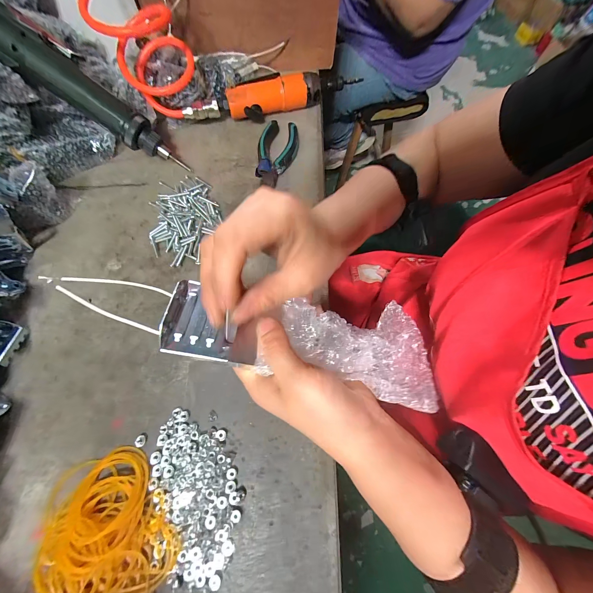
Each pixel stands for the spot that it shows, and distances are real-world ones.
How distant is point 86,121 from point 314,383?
0.44m

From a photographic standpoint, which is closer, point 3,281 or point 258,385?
point 258,385

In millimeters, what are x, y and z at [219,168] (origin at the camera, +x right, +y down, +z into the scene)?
(-108, -180, 359)

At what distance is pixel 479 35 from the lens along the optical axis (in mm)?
1807

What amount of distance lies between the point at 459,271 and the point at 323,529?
25.2 cm

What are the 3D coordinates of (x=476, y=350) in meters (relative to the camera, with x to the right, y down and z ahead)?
(0.145, 0.043, 0.205)

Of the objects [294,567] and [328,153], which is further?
[328,153]

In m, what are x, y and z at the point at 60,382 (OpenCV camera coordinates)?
(-0.236, 0.086, 0.255)

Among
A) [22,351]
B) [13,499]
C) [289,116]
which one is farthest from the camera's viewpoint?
[289,116]

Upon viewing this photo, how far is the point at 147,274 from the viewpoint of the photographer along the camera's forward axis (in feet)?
0.98

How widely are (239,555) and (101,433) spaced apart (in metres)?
0.16

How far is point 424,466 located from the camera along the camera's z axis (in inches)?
7.08

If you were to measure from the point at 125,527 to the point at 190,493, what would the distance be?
5.0 centimetres

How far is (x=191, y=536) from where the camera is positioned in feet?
0.68

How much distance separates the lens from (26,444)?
23.7cm

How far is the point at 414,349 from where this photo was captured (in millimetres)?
191

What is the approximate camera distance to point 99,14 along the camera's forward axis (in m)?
0.38

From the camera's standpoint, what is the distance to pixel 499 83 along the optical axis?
166.1cm

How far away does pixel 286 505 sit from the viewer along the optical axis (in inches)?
8.54

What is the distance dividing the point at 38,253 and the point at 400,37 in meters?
0.94

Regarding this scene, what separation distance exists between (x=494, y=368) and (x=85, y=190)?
49.5cm

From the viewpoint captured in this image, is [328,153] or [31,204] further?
[328,153]

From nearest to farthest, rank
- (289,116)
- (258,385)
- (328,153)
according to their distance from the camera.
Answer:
(258,385), (289,116), (328,153)
